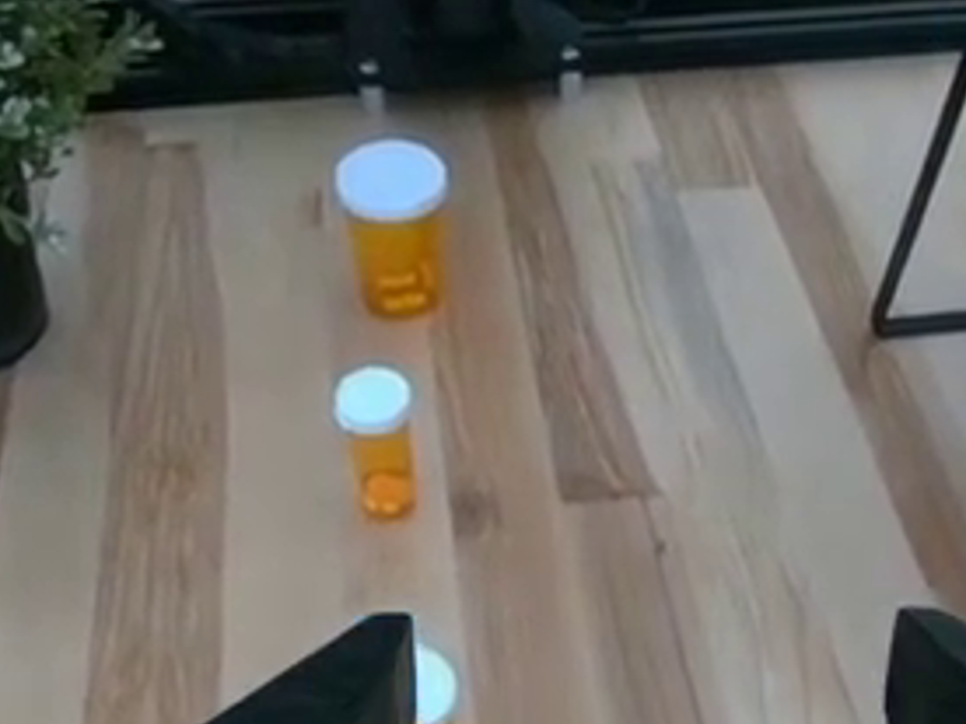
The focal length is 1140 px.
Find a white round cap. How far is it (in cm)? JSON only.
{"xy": [390, 176], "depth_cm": 47.2}
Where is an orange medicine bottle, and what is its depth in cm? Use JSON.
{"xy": [376, 389], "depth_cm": 40.3}
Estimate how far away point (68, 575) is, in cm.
42.4
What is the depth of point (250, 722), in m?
0.080
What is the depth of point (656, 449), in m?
0.470
